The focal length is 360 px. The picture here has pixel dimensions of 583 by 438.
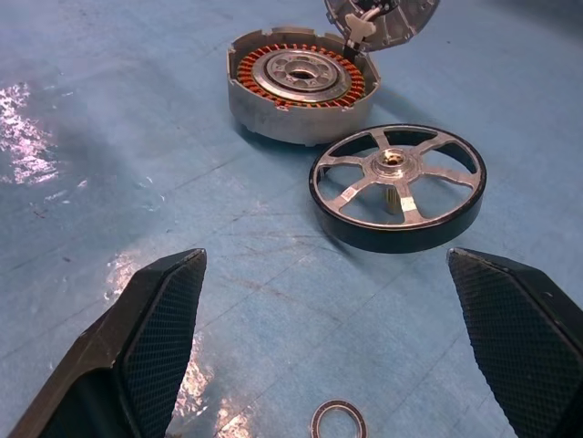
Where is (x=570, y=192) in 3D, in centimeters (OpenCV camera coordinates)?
(17.1, -1.6, 21.2)

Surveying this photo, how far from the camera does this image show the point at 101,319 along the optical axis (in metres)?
0.067

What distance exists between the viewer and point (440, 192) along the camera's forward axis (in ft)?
0.653

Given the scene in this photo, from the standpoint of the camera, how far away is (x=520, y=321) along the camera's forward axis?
0.072 metres

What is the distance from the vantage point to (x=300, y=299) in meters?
0.158

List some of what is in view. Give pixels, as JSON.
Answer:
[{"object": "small metal ring", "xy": [339, 420]}]

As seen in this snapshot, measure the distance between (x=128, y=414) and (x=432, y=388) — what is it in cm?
11.9

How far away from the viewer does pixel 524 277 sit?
0.243 feet

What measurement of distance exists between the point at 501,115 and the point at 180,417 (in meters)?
0.276

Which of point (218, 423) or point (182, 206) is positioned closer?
point (218, 423)

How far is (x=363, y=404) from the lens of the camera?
13.4cm

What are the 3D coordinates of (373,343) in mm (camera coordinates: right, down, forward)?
(36, 52, 148)

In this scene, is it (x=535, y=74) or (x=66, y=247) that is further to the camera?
(x=535, y=74)

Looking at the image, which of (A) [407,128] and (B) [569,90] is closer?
(A) [407,128]

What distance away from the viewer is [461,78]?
284 mm

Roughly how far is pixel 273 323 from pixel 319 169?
0.274 ft

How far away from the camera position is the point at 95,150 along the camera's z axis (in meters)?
0.208

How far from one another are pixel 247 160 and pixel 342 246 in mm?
77
